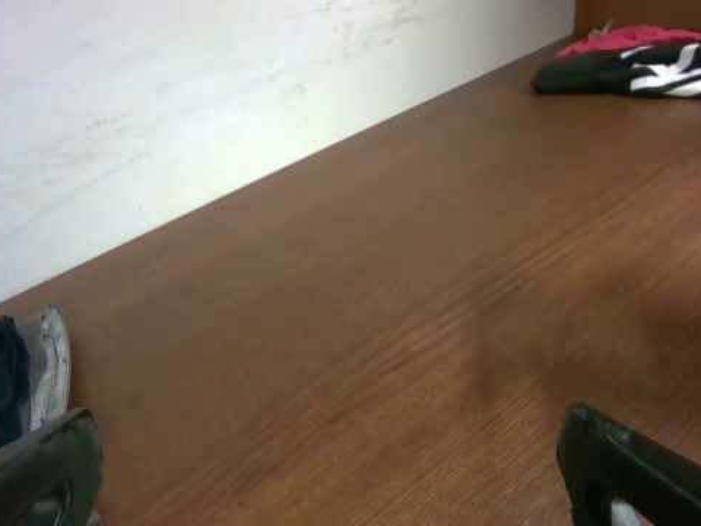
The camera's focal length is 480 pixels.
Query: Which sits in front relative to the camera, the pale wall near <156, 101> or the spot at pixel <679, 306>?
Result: The spot at pixel <679, 306>.
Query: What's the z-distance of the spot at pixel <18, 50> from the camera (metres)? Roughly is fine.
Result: 0.46 metres.
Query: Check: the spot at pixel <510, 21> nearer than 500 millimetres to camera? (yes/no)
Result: No.
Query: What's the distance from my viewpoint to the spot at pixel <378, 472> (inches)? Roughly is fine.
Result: 11 inches.
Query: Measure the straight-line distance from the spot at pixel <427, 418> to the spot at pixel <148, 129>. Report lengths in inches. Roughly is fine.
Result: 19 inches.
